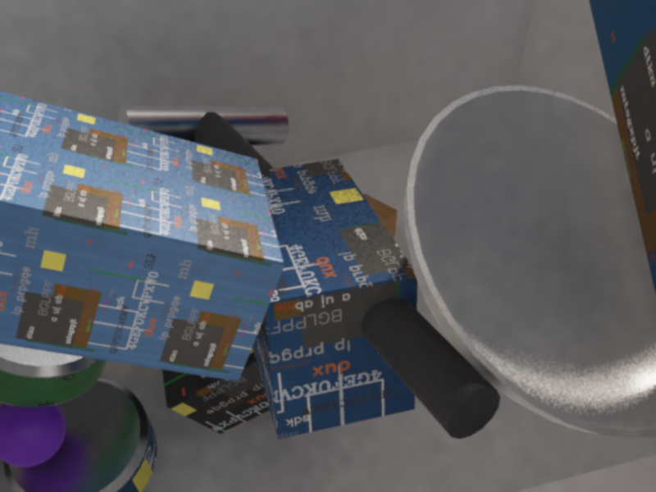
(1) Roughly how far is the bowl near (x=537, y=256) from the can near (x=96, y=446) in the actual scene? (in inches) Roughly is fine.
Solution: 11
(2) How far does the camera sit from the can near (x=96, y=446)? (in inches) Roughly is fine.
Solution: 17
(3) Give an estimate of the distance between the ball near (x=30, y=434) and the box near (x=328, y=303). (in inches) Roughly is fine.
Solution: 8
